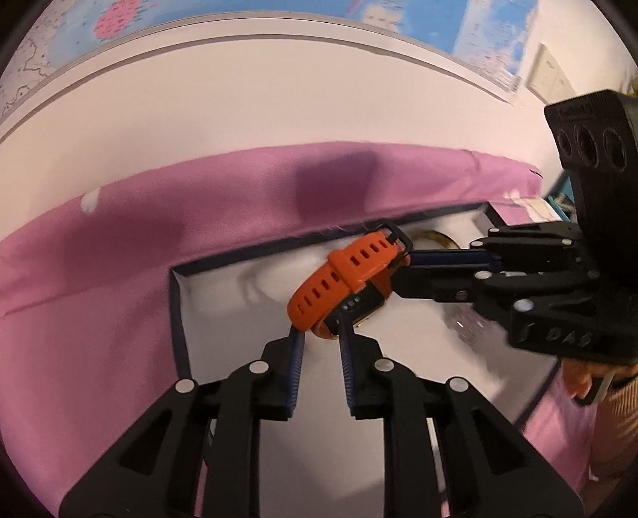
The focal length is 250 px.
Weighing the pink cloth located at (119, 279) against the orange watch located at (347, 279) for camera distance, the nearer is the orange watch.
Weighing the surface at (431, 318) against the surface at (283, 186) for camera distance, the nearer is the surface at (431, 318).
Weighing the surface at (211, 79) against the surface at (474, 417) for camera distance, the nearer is the surface at (474, 417).
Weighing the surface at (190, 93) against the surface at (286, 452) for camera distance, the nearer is the surface at (286, 452).
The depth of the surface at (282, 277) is 16.3 centimeters.
